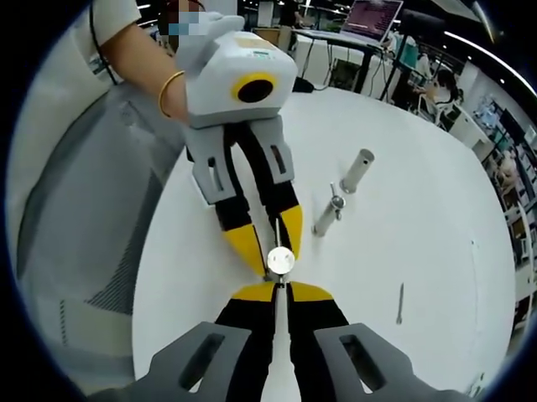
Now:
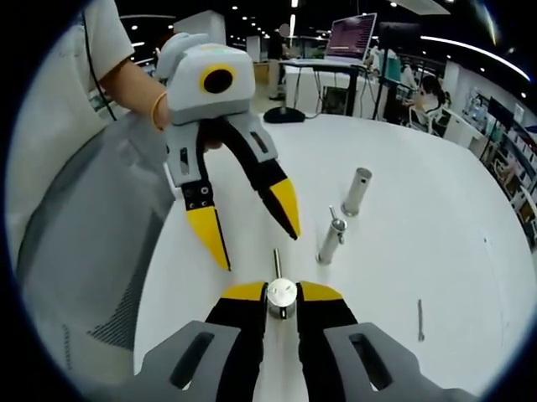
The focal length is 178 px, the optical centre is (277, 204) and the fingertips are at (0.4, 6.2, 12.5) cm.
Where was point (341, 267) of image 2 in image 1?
[334, 242]
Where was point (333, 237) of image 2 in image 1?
[331, 213]
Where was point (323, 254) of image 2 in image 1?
[319, 226]
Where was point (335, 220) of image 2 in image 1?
[334, 197]
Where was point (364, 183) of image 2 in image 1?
[366, 164]
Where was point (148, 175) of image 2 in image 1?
[147, 136]
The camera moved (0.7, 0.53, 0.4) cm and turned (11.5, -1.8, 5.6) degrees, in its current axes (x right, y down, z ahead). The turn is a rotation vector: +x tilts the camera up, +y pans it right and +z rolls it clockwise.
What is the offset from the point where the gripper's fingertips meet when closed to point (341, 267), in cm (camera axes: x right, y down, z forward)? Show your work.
Match in image 1: (334, 242)
Lens distortion: small
With the camera's turn undone = (334, 242) rotated by (-11.5, 1.8, -5.6) degrees = (350, 276)
Disparity in x = 350 - 341 = 9 px, too small to triangulate
Estimated depth ≈ 17.2 cm
Right of the camera ≈ 6.9 cm
Down from the camera ≈ 6.7 cm
Offset = (right, down, depth) - fingertips = (6.9, 6.7, 17.2) - (0.4, 6.2, 12.5) = (6.5, 0.5, 4.7) cm
Between the fingers? no
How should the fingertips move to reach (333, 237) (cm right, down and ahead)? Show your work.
Match in image 1: (331, 213)
Lens distortion: small
With the camera's turn undone = (331, 213) rotated by (-11.5, 1.8, -5.6) degrees = (341, 244)
Disparity in x = 341 - 333 = 8 px, too small to triangulate
Estimated depth ≈ 14.0 cm
Right of the camera ≈ 4.6 cm
Down from the camera ≈ 2.7 cm
Offset = (right, down, depth) - fingertips = (4.6, 2.7, 14.0) - (0.4, 6.2, 12.5) = (4.2, -3.5, 1.5) cm
Between the fingers? no
